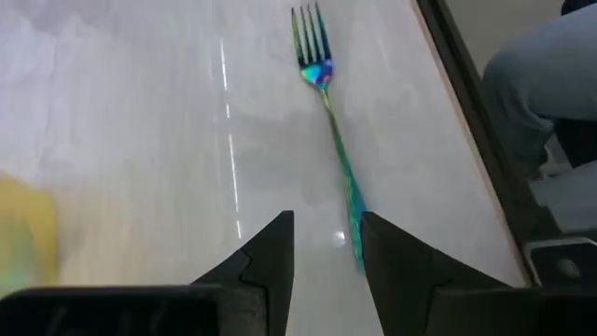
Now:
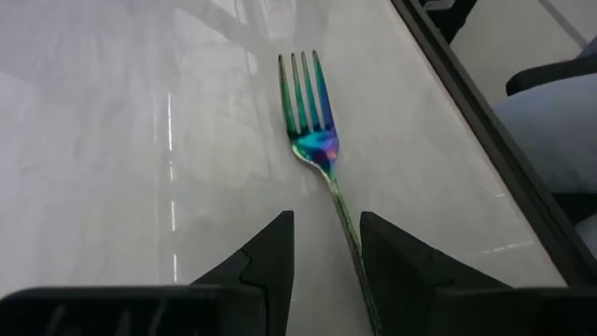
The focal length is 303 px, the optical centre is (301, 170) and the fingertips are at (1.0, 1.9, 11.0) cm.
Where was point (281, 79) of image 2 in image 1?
[293, 26]
